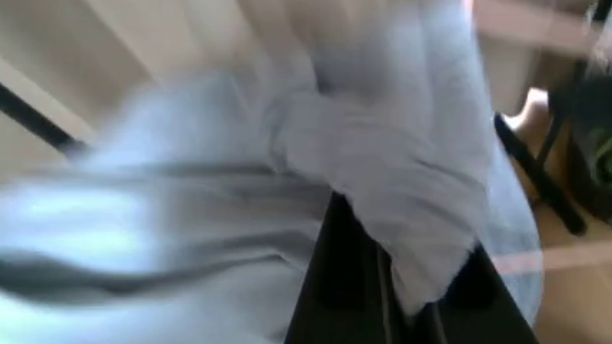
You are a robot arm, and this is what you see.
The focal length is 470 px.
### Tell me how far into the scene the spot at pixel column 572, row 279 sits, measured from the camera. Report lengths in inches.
42.5

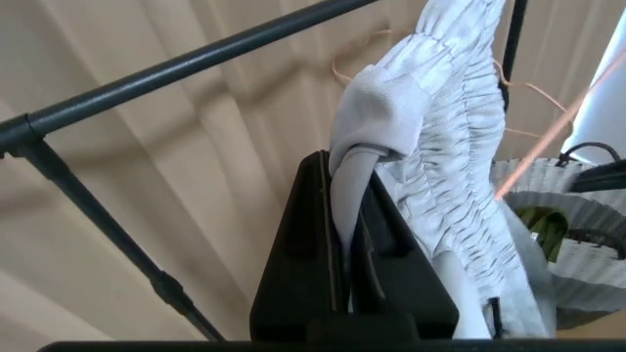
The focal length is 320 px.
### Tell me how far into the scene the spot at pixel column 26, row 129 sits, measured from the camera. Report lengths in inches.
12.2

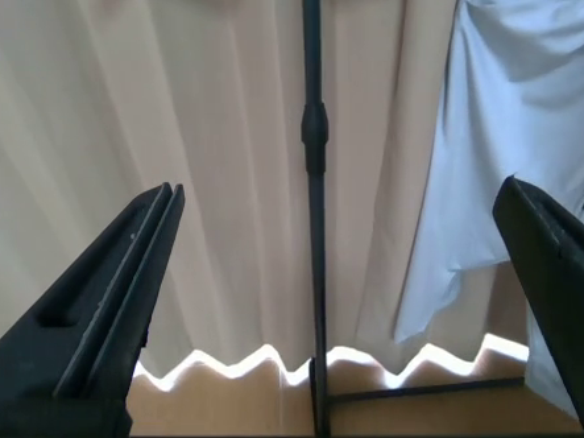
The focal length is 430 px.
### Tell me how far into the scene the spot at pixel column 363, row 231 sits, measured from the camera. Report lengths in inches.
37.3

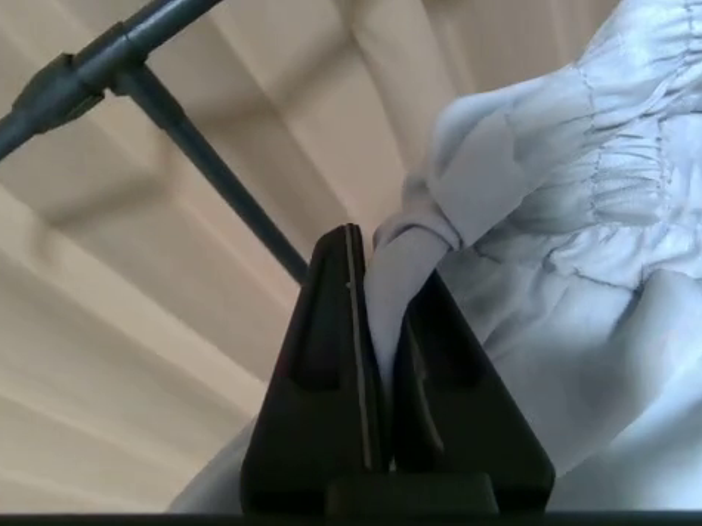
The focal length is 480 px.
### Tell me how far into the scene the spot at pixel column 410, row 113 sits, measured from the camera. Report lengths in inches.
22.7

